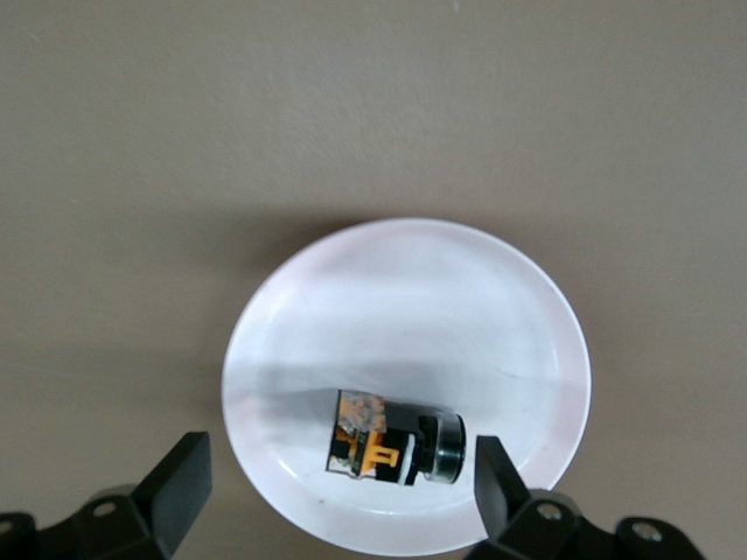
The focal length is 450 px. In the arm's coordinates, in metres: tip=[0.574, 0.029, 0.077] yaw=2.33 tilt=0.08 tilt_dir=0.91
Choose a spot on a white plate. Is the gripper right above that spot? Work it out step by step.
White plate: at (413, 309)
Where the gripper would land: (352, 365)
Error right in the picture ~ 0.032 m
Error up in the picture ~ 0.030 m
Picture right, in the arm's axes = (cos(yaw), sin(yaw)) = (cos(2.33), sin(2.33)) = (-0.688, 0.725)
Picture up, in the arm's axes = (-sin(yaw), cos(yaw)) = (-0.725, -0.688)
Move = error right * picture right + error up * picture up = 0.032 * (-0.688, 0.725) + 0.030 * (-0.725, -0.688) = (-0.044, 0.003) m
Target = tip + move = (0.574, 0.029) + (-0.044, 0.003) = (0.530, 0.032) m
Distance to move = sqrt((-0.044)**2 + 0.003**2) = 0.044 m
Lined up (within 0.02 m)? 0.044 >= 0.02, so no
